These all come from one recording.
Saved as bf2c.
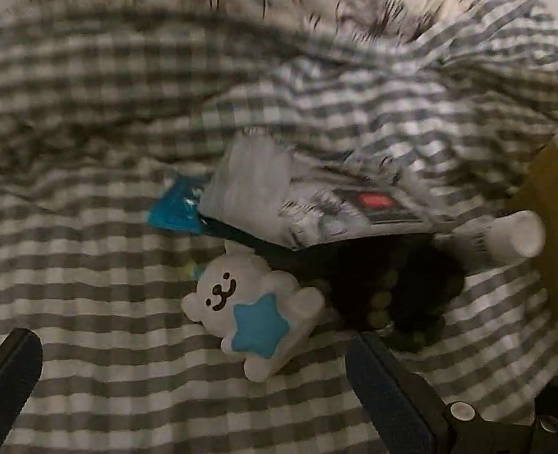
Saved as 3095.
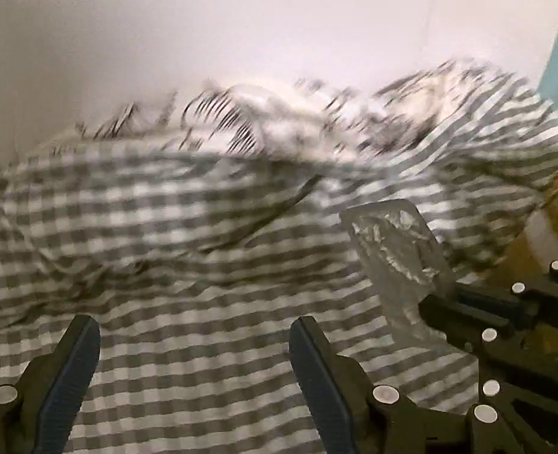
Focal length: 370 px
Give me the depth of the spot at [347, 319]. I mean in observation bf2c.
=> 167 millimeters
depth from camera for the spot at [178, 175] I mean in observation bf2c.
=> 194 millimeters
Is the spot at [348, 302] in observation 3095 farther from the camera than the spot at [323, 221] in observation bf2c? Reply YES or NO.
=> YES
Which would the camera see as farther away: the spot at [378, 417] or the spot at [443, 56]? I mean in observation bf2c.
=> the spot at [443, 56]
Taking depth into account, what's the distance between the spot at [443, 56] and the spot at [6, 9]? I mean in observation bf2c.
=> 300 millimeters
